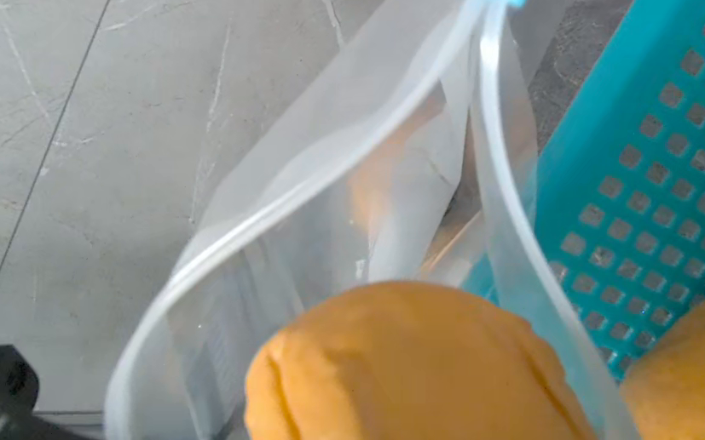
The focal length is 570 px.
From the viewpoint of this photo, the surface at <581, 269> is 18 cm away.
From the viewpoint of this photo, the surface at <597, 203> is 17 cm away.
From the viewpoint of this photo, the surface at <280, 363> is 9 cm away.
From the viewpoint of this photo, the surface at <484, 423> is 8 cm away.
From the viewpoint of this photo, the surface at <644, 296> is 19 cm away.
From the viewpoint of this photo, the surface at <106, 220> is 58 cm away.
